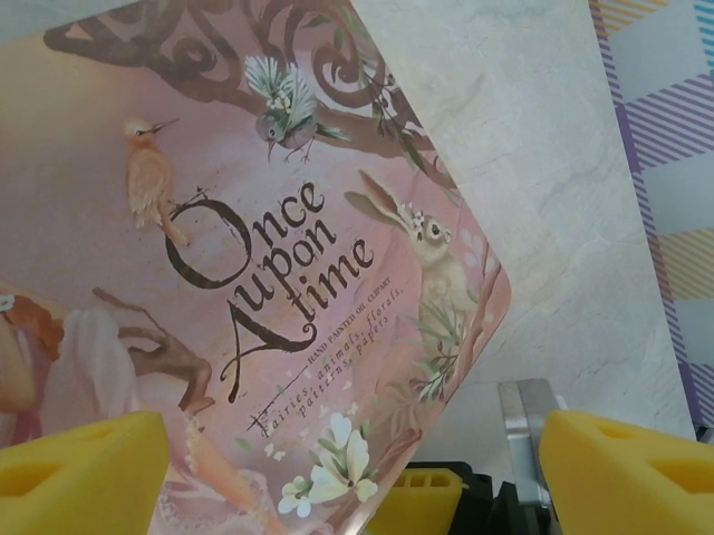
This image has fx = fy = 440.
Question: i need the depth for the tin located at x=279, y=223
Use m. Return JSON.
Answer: {"result_m": 0.147}

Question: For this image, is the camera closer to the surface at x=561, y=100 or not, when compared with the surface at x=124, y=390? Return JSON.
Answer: {"result": false}

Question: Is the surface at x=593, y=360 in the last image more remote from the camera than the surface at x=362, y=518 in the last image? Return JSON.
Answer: {"result": true}

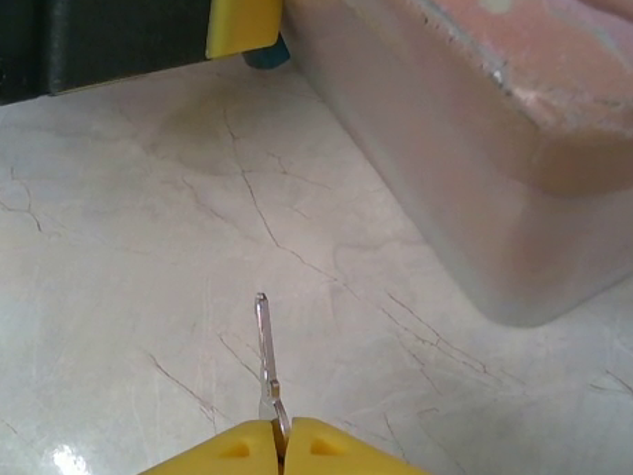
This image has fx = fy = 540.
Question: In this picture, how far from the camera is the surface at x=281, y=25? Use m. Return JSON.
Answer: {"result_m": 0.163}

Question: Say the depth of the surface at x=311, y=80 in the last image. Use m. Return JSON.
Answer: {"result_m": 0.181}

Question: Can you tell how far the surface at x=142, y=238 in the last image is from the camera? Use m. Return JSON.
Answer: {"result_m": 0.173}

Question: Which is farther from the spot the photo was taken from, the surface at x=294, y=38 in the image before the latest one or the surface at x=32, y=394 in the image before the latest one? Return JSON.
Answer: {"result": "surface at x=294, y=38 in the image before the latest one"}

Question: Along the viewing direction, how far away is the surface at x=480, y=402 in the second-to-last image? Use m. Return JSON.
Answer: {"result_m": 0.318}

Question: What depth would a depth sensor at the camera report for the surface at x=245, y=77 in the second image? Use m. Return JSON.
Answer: {"result_m": 0.195}

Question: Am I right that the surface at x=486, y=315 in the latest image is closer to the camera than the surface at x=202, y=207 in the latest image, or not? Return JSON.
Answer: {"result": true}

